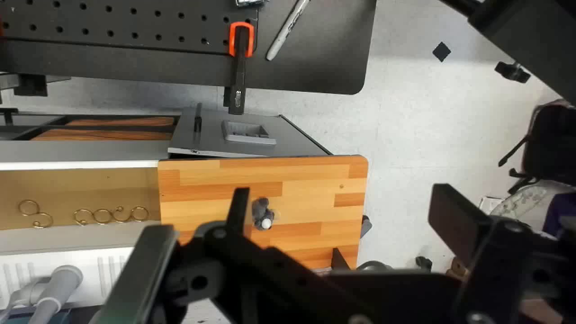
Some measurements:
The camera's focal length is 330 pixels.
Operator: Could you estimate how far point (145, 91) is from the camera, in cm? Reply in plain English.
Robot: The camera sees point (145, 91) at a depth of 106.5cm.
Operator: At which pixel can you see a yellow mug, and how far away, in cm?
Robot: This image doesn't seem to have a yellow mug in it.
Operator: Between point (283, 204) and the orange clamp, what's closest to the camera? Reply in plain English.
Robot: Of the two, point (283, 204) and the orange clamp, the one nearest the camera is the orange clamp.
